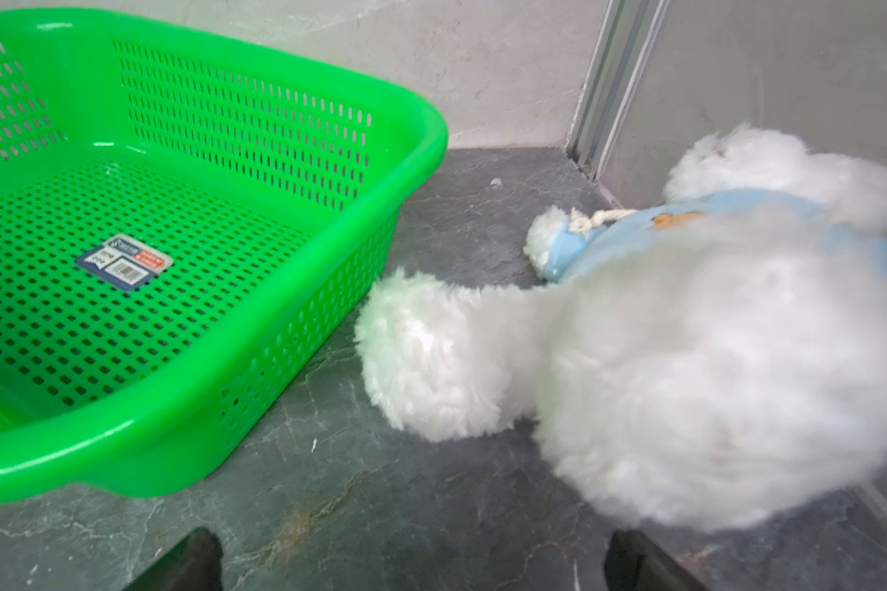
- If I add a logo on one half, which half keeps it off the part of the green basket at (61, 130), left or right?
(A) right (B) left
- (A)
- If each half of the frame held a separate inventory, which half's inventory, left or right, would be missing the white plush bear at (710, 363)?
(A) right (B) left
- (B)
